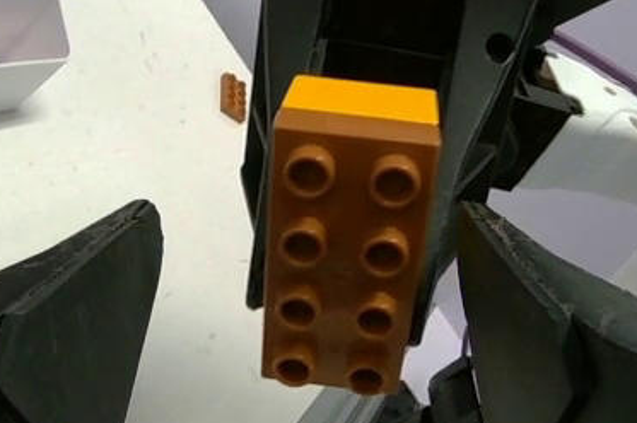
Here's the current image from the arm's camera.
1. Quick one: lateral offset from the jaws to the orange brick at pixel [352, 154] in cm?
1.0 to the right
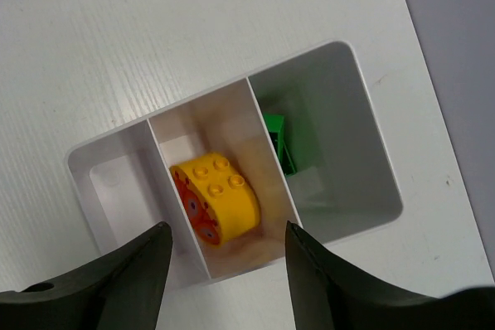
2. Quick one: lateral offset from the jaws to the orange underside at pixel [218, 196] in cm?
0.8 to the left
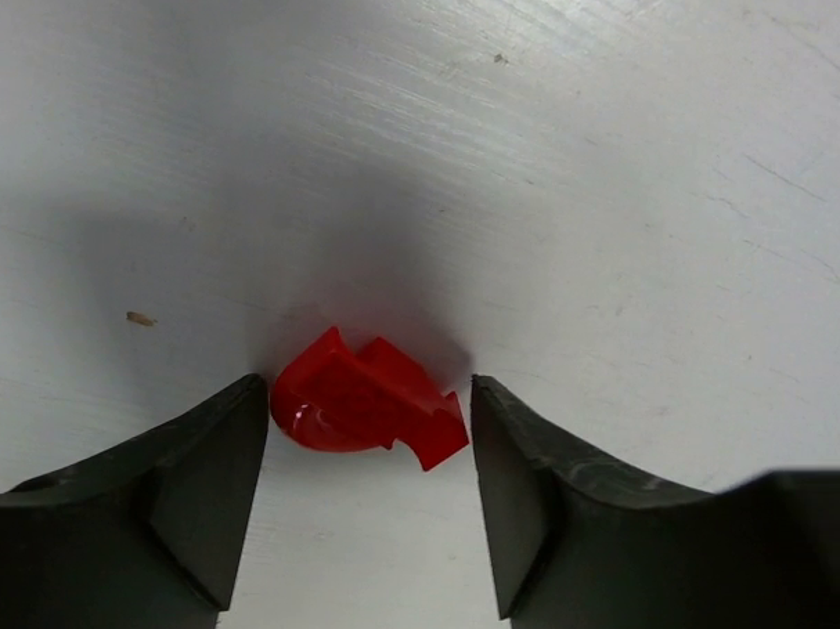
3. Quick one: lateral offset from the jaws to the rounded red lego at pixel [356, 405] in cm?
0.2 to the left
